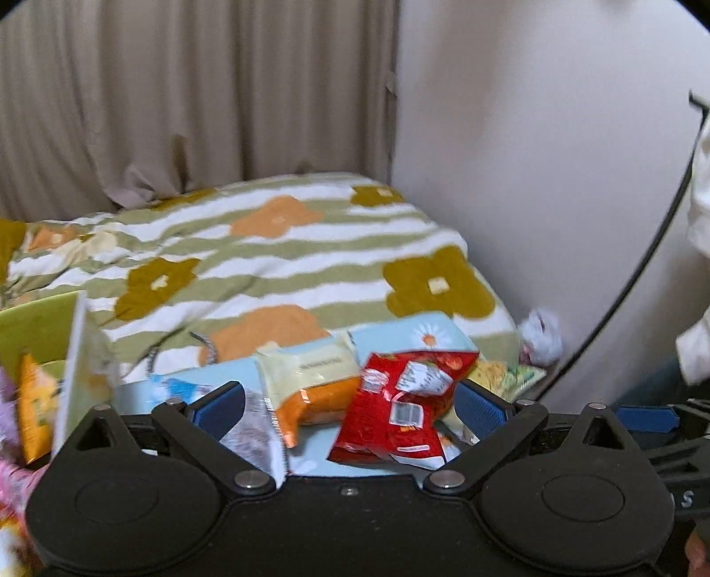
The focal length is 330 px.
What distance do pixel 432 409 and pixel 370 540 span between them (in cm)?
22.2

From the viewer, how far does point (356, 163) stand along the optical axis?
1.39 meters

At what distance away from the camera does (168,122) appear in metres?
0.92

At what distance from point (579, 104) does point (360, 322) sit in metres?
0.73

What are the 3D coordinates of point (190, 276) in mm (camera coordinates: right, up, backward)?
(-387, 76, -728)

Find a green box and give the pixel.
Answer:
(36, 329)

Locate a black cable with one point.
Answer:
[640, 272]

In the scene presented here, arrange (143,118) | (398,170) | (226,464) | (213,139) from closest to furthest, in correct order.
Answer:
(226,464), (143,118), (213,139), (398,170)

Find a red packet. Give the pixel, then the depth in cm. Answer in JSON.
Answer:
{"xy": [400, 409], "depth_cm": 24.5}

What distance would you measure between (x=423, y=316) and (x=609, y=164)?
0.59m

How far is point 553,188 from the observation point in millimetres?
687

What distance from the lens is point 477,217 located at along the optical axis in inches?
38.92

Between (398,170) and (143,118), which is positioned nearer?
(143,118)

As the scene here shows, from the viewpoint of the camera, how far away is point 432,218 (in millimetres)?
1217

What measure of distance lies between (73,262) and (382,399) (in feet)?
3.32

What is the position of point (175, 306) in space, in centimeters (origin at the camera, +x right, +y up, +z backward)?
(-37.8, 0.4, -64.2)

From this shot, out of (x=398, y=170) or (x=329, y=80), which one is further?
(x=398, y=170)

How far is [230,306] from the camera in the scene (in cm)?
67.5

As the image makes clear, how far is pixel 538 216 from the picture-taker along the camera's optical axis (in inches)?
29.97

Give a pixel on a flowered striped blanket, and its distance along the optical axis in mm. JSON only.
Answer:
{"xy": [275, 266], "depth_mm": 791}

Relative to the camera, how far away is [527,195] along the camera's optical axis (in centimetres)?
77.6
